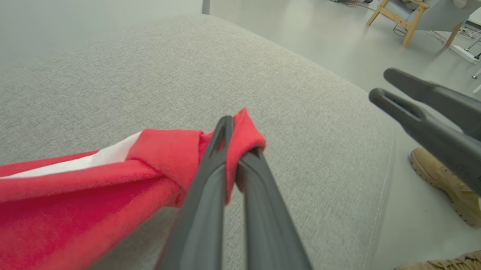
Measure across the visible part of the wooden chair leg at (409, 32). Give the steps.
Physical span ≈ 29.7 cm
Edge pixels: (403, 46), (421, 7)
Span in pixels = √((421 - 403)² + (46 - 7)²) = 43 px
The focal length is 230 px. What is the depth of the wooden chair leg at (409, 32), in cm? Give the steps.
Depth = focal length · physical span / span in pixels = 230 · 29.7 / 43 = 158.9 cm
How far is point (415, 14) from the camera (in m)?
1.627
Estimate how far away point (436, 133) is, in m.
0.117
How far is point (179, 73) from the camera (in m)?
0.325
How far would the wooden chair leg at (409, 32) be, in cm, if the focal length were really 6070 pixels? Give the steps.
Depth = focal length · physical span / span in pixels = 6070 · 29.7 / 43 = 4192.5 cm
